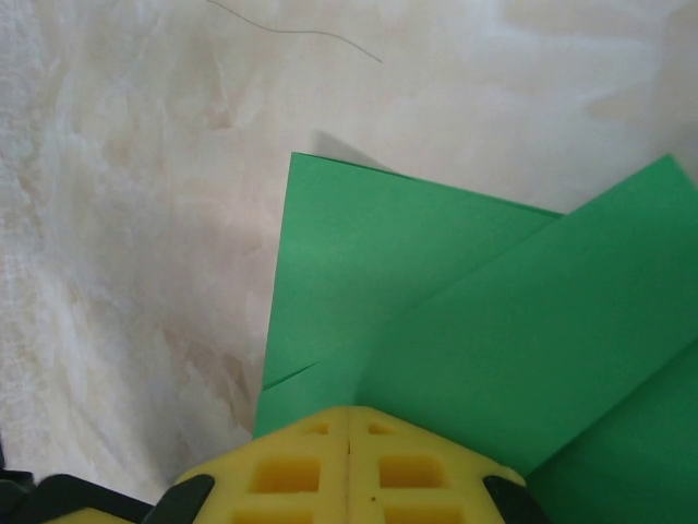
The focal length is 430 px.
Q: Which has the larger depth value, the spot at column 357, row 447 or the spot at column 79, row 121?
A: The spot at column 79, row 121.
Q: How far is the paper at column 436, row 284 from where the picture was taken?
A: Around 77 mm.
Q: How far from the camera would you say the spot at column 537, row 42 is?
A: Around 67 mm.
Q: The spot at column 452, row 463 — depth?
A: Around 67 mm.
Q: Depth of the spot at column 557, row 155 from the viewer?
A: Around 67 mm.
